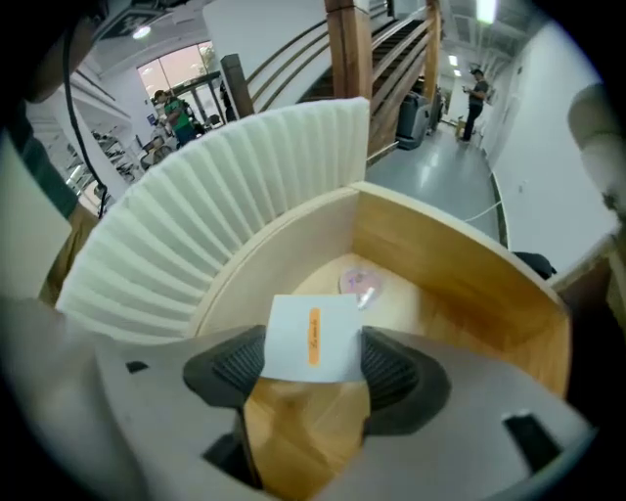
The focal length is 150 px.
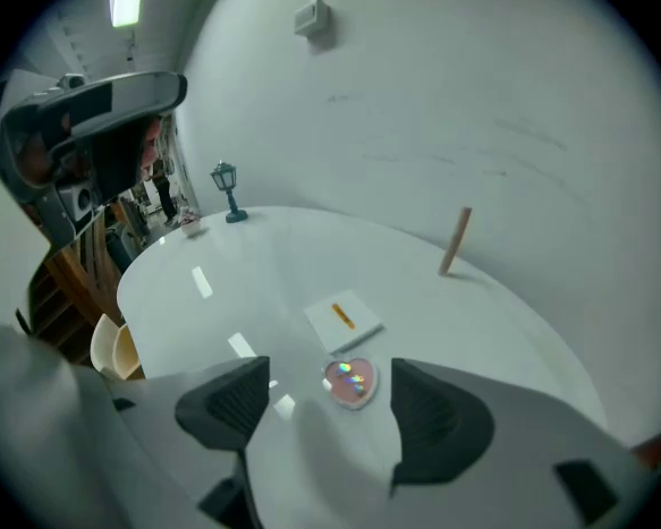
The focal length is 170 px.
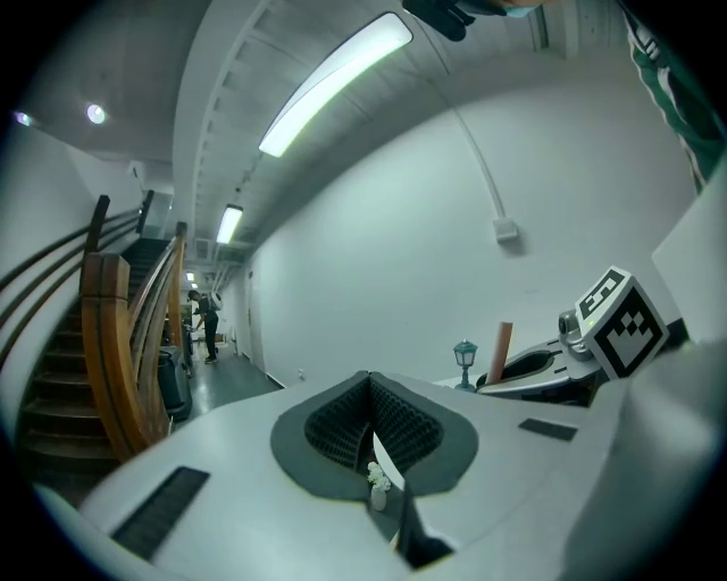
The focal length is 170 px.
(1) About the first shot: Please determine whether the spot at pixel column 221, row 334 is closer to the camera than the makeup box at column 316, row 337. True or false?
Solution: True
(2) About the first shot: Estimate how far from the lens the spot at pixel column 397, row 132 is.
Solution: 138.4 cm
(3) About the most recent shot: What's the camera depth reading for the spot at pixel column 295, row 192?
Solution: 183.7 cm
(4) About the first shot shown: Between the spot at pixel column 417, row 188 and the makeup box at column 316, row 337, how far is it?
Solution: 151.7 cm
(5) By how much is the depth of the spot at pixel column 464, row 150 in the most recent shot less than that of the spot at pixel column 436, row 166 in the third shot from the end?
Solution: 60.6 cm
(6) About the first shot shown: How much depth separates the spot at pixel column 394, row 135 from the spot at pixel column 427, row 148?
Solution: 22.3 cm
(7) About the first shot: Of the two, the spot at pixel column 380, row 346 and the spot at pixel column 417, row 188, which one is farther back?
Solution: The spot at pixel column 417, row 188
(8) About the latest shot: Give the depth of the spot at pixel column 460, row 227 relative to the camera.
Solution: 72.8 cm
